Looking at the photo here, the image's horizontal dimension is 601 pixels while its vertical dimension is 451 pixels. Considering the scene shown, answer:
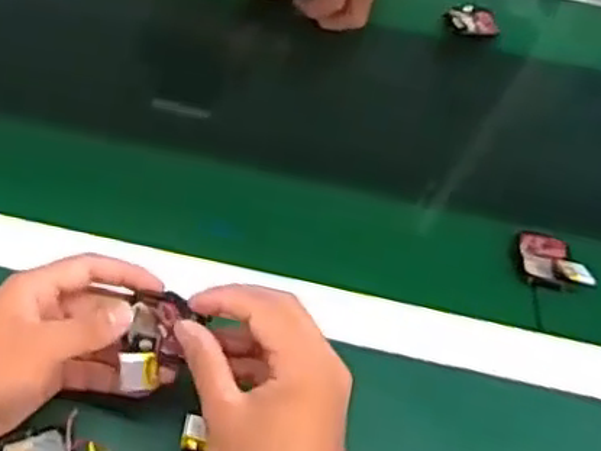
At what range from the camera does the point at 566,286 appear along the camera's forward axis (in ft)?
2.097

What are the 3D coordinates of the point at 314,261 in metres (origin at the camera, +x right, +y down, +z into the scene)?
(0.006, 0.026, 0.649)

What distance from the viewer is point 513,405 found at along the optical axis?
0.575 meters

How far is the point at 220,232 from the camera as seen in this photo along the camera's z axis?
65.2 cm

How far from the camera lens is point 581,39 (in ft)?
2.941

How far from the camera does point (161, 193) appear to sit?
2.098 feet

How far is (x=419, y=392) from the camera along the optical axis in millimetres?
583

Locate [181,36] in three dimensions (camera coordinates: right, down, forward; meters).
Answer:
(-0.170, -0.265, 1.181)

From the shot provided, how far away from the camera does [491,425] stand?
570 mm

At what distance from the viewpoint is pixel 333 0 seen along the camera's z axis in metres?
0.745

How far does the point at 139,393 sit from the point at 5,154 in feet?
0.743

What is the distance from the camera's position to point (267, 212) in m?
0.652

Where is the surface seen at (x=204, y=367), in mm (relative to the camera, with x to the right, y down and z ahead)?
(-52, 74, 443)
